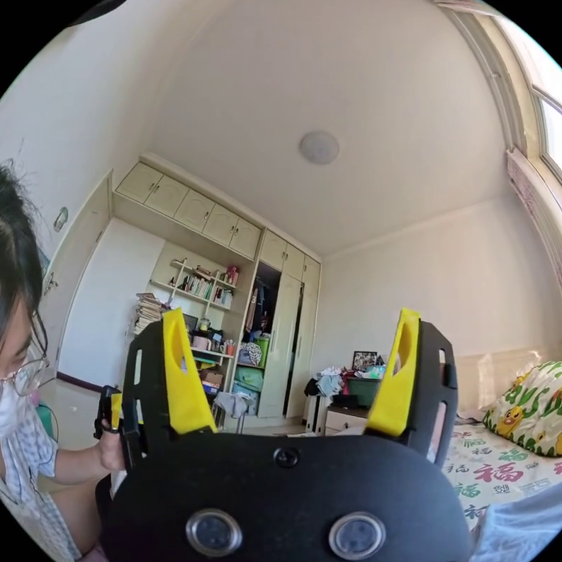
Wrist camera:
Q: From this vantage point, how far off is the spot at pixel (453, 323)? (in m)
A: 1.637 m or so.
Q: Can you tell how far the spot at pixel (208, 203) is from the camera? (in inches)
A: It's roughly 95.1 in from the lens.
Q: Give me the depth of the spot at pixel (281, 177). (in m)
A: Roughly 2.235 m.
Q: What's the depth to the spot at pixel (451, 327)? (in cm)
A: 163.2 cm, roughly.
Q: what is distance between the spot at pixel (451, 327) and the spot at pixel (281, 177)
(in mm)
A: Somewhere around 2546 mm.
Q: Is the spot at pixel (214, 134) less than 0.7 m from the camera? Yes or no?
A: no
